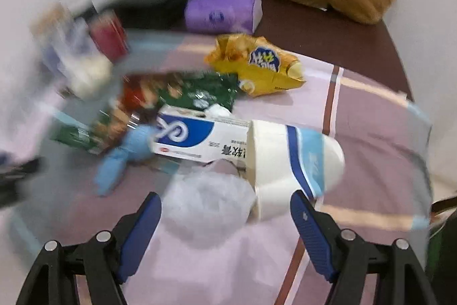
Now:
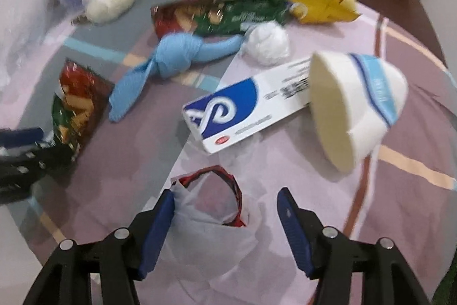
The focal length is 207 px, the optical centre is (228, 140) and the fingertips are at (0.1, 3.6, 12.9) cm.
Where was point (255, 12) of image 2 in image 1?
[208, 91]
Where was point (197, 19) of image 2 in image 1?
[160, 92]
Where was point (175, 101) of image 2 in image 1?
[147, 181]
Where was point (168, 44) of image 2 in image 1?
[135, 137]
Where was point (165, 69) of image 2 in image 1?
[136, 157]
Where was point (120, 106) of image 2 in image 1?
[105, 184]
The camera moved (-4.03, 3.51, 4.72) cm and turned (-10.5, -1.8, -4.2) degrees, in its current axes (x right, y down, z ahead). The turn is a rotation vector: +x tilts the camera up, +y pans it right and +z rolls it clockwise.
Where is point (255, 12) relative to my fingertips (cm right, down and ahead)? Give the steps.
In image 1: (208, 91)
Lens distortion: too large to triangulate
Estimated depth ≈ 19.1 cm
Right of the camera ≈ 3.0 cm
Down from the camera ≈ -13.8 cm
From the fingertips = (right, down, depth) − fingertips = (3.0, -13.8, 19.1) − (0.1, 3.6, 12.9) = (2.9, -17.4, 6.2) cm
Between the fingers? no
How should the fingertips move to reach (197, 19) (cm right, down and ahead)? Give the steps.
In image 1: (160, 92)
Lens distortion: too large to triangulate
Estimated depth ≈ 19.2 cm
Right of the camera ≈ -3.3 cm
Down from the camera ≈ -12.8 cm
From the fingertips = (right, down, depth) − fingertips = (-3.3, -12.8, 19.2) − (0.1, 3.6, 12.9) = (-3.4, -16.4, 6.3) cm
Between the fingers? no
